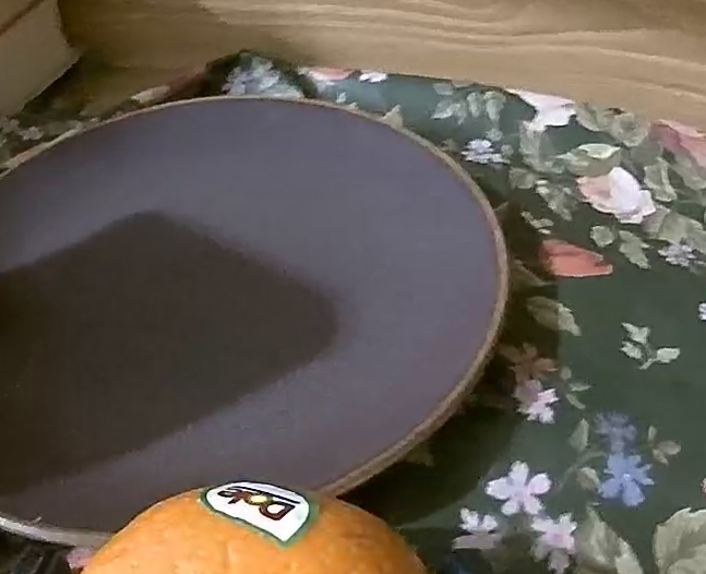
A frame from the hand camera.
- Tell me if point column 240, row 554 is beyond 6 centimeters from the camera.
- Yes.
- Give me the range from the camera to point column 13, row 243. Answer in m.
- Approximately 0.223 meters.
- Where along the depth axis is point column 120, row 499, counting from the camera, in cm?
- Approximately 14.3 centimeters.
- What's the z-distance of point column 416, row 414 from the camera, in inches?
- Approximately 6.1 inches.
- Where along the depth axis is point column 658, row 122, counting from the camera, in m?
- Approximately 0.294 meters.
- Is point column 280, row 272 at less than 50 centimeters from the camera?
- Yes.
